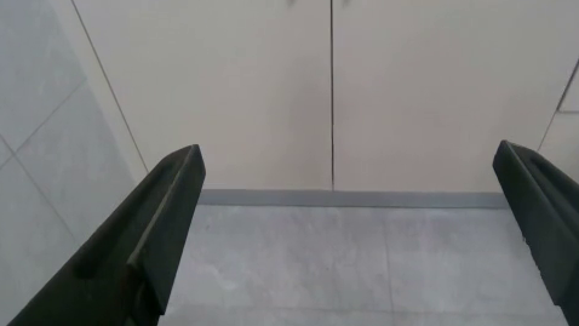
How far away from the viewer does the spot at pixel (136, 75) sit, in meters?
Its depth is about 0.726 m.
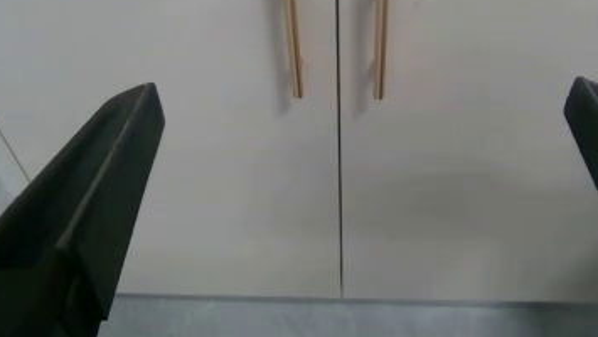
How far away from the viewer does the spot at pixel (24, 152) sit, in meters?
Its depth is about 0.690 m.
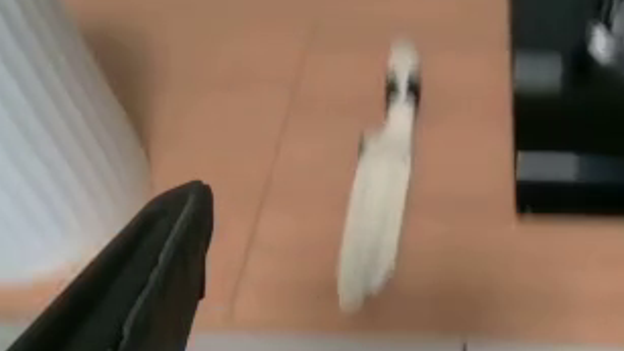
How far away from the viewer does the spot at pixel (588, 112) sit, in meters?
Its depth is about 0.494 m.
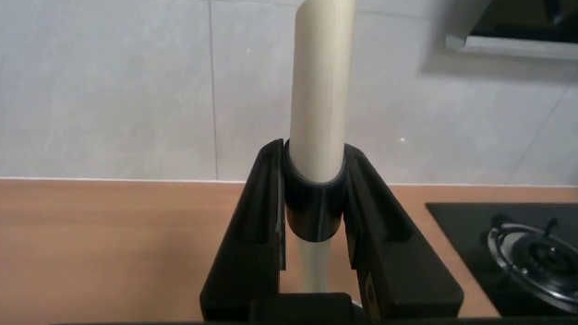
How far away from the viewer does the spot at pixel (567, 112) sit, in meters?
Its depth is about 0.723 m.
